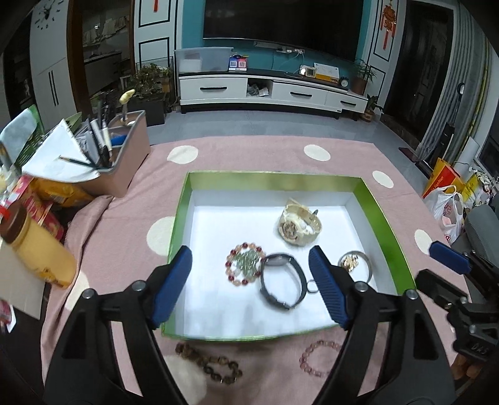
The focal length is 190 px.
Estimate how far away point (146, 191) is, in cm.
31.6
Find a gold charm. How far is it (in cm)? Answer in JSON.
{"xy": [356, 263], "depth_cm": 22.8}
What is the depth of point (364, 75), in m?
1.659
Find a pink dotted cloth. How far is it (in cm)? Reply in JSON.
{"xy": [249, 153], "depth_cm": 42.0}
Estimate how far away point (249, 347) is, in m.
0.167
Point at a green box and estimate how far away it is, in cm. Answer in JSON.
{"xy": [274, 176], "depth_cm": 26.8}
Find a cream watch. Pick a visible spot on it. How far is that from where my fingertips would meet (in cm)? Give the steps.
Where the fingertips would meet: at (249, 247), depth ≈ 13.1 cm
Cream watch: at (298, 226), depth ≈ 24.3 cm
Ahead = object depth − fingertip depth = 24.3 − 13.1 = 11.2 cm
Right of the fingertips ≈ 6.5 cm
Down from the fingertips ≈ 0.3 cm
Distance = √(ahead² + right² + down²) = √(11.2² + 6.5² + 0.3²) = 13.0 cm
